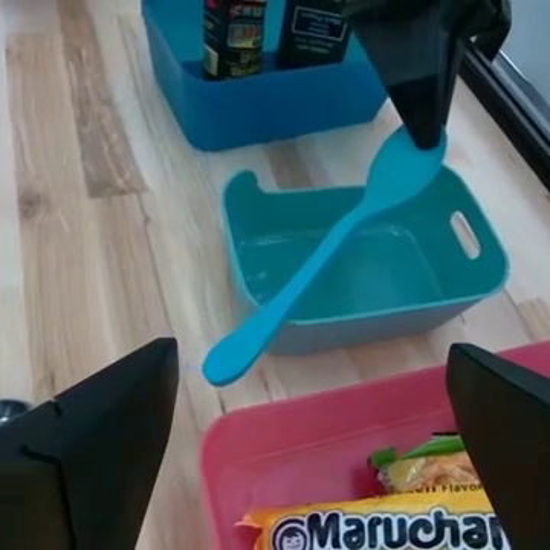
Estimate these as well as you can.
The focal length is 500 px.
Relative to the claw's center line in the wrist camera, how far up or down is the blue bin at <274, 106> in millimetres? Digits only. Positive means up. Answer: 45
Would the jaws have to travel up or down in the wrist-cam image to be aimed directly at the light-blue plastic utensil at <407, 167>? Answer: up
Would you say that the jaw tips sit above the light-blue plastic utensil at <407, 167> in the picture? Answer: no
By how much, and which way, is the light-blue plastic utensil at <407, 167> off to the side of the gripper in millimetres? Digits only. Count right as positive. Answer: 61
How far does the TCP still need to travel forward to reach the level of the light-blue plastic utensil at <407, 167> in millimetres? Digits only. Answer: 166
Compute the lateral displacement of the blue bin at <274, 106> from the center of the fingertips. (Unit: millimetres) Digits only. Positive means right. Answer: -8
